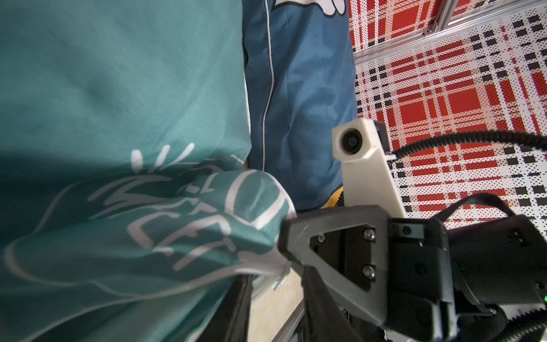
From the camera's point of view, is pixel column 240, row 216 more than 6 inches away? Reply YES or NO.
NO
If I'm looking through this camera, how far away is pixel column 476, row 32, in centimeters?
61 centimeters
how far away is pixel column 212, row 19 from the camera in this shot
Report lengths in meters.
0.10 meters
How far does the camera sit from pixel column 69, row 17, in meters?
0.06 meters
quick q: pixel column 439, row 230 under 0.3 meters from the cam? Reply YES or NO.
YES
